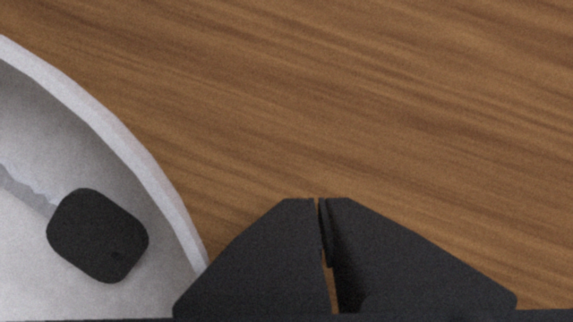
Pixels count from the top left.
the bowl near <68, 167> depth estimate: 0.116 meters
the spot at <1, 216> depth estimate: 0.129 meters
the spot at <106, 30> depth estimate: 0.101 meters
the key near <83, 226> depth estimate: 0.119 meters
